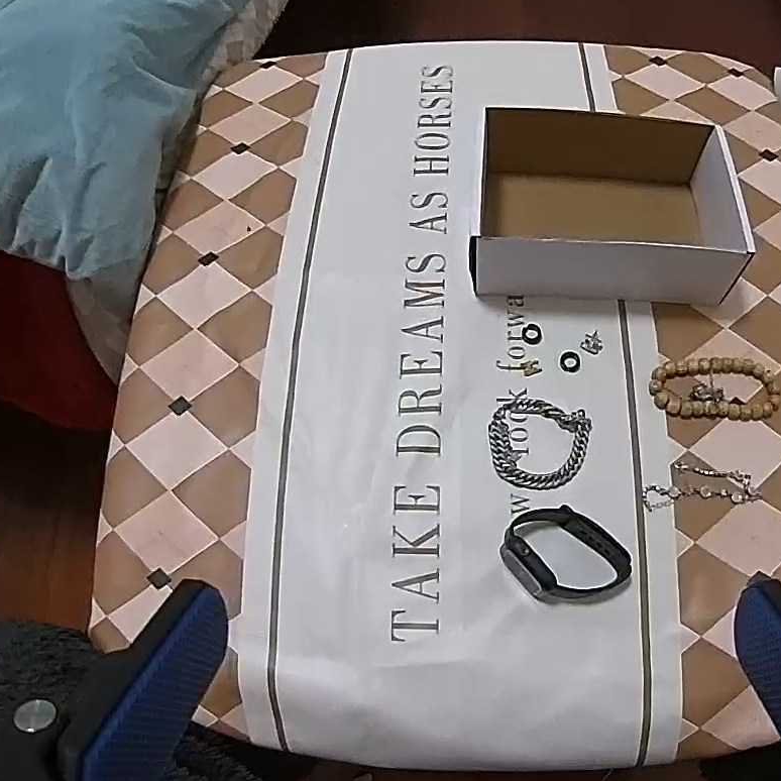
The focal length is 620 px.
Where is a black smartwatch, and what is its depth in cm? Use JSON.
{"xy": [525, 562], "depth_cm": 33.2}
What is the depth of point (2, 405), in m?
0.856
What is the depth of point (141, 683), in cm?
8.0
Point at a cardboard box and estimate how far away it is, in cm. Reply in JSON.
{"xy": [603, 207], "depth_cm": 44.9}
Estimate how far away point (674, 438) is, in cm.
38.8
